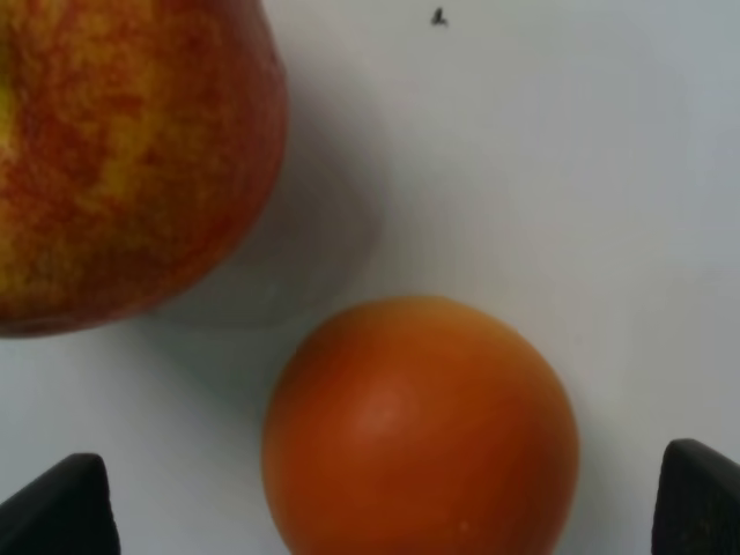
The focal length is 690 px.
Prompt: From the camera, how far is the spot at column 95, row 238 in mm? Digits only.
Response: 98

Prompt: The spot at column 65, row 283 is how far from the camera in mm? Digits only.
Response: 100

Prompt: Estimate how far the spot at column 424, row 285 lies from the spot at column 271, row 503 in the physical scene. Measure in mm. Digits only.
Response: 61

